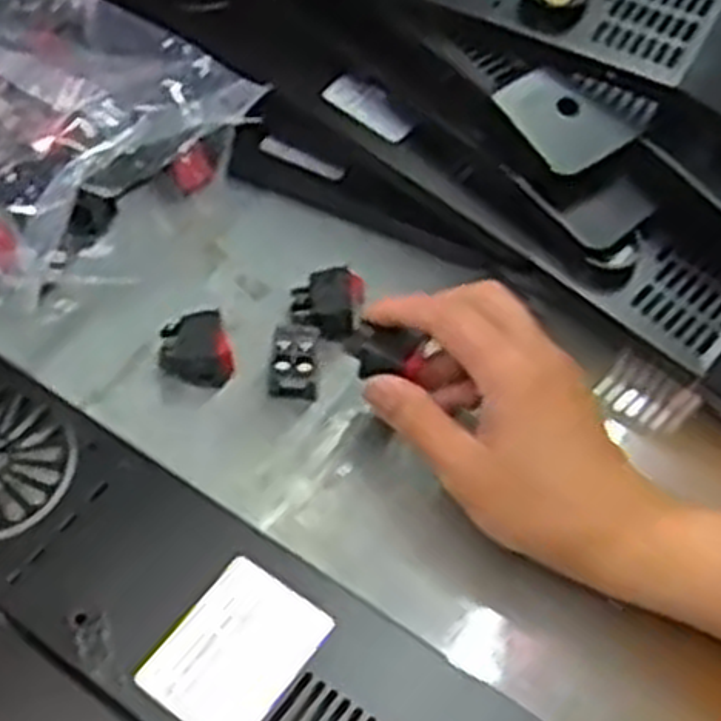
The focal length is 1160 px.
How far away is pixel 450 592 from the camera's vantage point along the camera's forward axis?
517 mm

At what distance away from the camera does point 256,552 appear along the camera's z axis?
1.639 feet

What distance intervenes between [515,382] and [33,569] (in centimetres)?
21.8

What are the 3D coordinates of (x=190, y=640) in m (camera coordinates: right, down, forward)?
(-0.071, 0.116, 0.476)

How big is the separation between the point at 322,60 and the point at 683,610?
13.10 inches

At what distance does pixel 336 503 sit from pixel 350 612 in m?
0.061

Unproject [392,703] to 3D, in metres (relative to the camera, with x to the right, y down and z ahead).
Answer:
(0.011, 0.136, 0.467)

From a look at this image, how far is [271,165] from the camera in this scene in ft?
2.113

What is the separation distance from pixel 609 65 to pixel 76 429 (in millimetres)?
304

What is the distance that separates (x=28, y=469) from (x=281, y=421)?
0.122 m

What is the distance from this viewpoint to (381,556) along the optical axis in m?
0.519

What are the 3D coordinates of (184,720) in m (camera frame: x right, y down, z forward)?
(-0.070, 0.143, 0.455)

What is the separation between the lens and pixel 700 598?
0.476 metres

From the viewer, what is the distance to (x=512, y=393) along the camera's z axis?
0.489m

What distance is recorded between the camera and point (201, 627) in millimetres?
479

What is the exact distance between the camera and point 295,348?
0.542m

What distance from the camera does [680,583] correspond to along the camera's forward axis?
0.478m

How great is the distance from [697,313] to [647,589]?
148 millimetres
